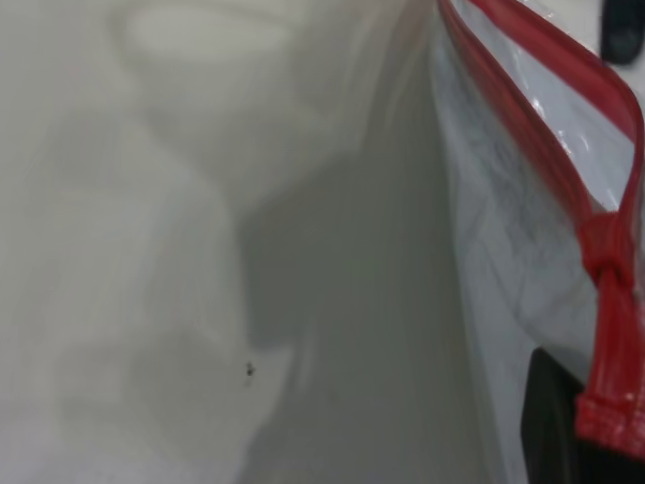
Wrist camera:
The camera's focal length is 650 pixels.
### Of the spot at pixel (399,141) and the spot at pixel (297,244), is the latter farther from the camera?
no

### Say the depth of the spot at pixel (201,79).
Approximately 27.1cm.

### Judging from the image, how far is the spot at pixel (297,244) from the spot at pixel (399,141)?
Somewhere around 7.5cm.

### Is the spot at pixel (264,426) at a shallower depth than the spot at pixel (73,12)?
yes

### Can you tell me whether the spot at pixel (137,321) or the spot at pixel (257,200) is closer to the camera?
The spot at pixel (137,321), I think.

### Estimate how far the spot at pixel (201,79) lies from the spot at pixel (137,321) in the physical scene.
It comes to 10.7cm.

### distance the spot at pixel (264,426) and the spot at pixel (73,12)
I get 17.8cm.

